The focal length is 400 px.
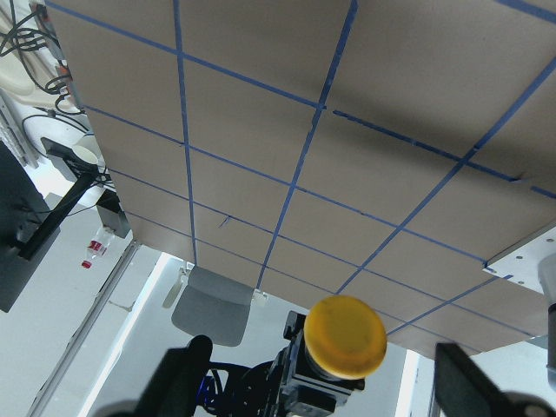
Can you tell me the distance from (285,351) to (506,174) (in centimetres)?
48.6

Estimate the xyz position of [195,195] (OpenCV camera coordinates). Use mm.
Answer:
(-213, -34, 1026)

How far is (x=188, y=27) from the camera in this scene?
1.963 ft

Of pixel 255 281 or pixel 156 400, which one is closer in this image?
pixel 156 400

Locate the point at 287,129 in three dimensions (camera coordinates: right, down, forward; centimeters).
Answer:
(1.3, -13.9, 70.8)

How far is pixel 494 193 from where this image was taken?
669mm

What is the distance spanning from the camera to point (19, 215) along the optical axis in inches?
44.59

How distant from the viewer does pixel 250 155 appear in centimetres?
80.8

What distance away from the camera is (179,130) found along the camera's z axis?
820 millimetres

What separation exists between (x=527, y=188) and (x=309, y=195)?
396 mm

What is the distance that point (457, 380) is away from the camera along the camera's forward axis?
127 millimetres

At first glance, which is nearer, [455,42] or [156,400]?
[156,400]

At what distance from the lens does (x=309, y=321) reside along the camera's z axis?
0.264 m

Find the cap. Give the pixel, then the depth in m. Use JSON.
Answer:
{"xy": [347, 337], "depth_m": 0.254}

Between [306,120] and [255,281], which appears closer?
[306,120]

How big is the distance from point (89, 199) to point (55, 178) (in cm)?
17.4

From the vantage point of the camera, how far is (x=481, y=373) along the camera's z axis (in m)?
0.119

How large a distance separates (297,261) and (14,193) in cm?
79.5
